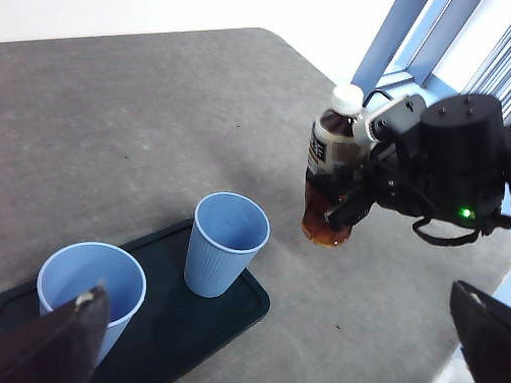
Query: From the viewpoint of someone looking back toward the camera, is the blue cup near <231, 229> right of the bottle near <335, 155>?
Result: Yes.
Query: Which way in the image would the blue cup near <231, 229> need to slide to cover the bottle near <335, 155>, right or left?
Result: Right.
Query: To set a cup down as far from the cap near <346, 94> as possible, which side of the image should it go on, right or left?
Result: Left.
Query: Trimming the image upward from its lower edge, which of the cap near <346, 94> or the blue cup near <231, 229> is the last to be trimmed off?
Result: The cap.
